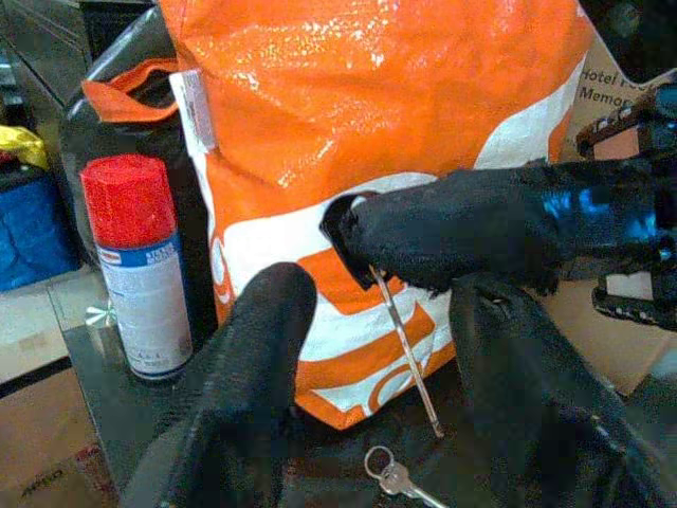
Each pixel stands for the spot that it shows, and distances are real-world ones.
Operator: Please give distance of the point at (426,159) from the point at (113,174).
Robot: Roughly 21.8 centimetres.
Operator: If you stretched a string from the point at (260,343) straight to the point at (263,131), how long would it be?
Robot: Looks like 19.9 centimetres.
Operator: Which sits in front relative to the camera, the point at (113,174) or the point at (527,184)?
Robot: That's the point at (527,184).
Operator: which is nearer, the point at (541,240) or the point at (12,209)
Robot: Closer: the point at (541,240)
Operator: depth from camera for the point at (260,343)
Robot: 7.0 centimetres from the camera.
